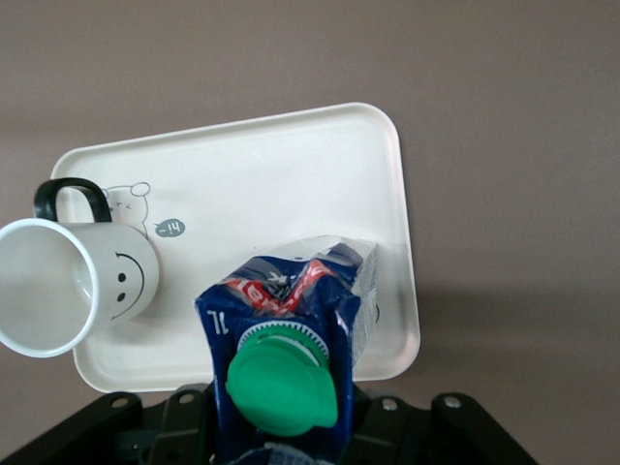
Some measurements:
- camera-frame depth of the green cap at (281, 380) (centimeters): 11.5
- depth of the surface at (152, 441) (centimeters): 10.1
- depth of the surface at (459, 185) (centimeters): 29.6
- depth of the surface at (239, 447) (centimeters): 12.2
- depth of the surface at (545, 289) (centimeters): 28.9
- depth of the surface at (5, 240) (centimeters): 26.2
